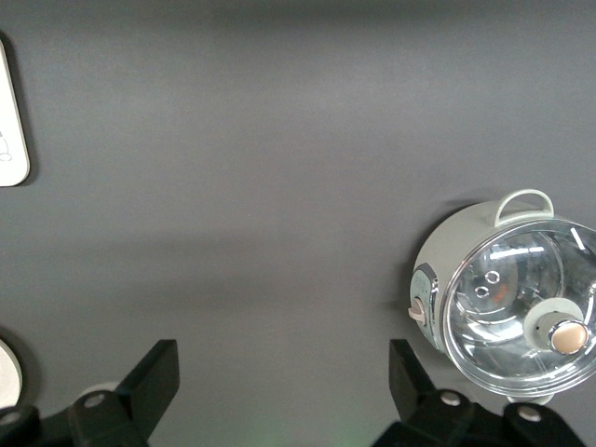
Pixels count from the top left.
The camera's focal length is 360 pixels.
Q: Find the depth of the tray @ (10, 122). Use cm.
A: About 51 centimeters.
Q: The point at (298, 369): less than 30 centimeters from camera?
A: no
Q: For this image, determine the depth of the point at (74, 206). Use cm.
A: 55 centimeters or so.
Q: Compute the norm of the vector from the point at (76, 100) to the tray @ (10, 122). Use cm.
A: Around 10 centimeters.
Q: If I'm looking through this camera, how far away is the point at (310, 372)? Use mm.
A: It's roughly 618 millimeters from the lens.
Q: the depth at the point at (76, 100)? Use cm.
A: It's roughly 51 centimeters from the lens.
